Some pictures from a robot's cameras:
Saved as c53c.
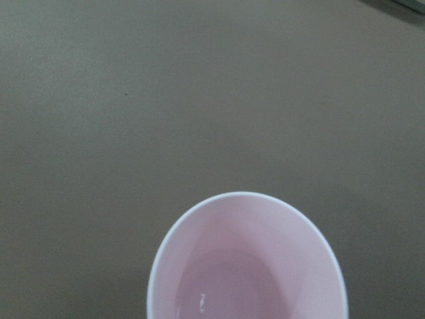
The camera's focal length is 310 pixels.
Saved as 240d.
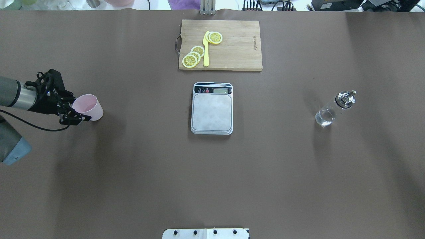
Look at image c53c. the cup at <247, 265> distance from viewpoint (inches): 7.2
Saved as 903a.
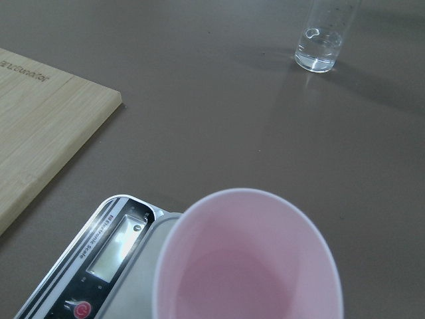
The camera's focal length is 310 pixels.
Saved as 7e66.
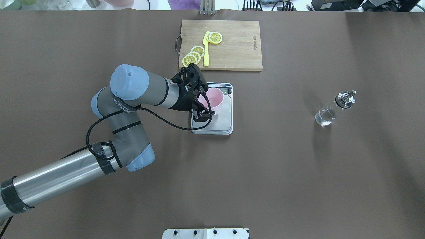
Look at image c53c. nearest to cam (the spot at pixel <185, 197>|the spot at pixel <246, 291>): spot at pixel <246, 291>
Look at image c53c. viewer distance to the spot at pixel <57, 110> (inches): 9.1
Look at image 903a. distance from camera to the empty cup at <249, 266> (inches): 6.8
